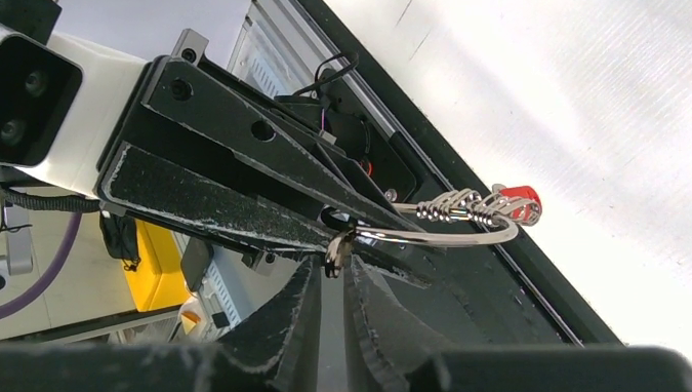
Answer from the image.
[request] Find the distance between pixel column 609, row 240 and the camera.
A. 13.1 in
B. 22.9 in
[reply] A
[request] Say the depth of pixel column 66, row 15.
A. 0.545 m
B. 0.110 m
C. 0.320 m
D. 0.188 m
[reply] A
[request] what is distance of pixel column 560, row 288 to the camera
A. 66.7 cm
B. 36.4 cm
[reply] B
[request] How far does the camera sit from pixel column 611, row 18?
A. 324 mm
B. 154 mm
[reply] A
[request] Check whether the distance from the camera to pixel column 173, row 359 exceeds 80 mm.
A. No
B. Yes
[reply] A
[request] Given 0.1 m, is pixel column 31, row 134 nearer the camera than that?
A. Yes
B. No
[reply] B
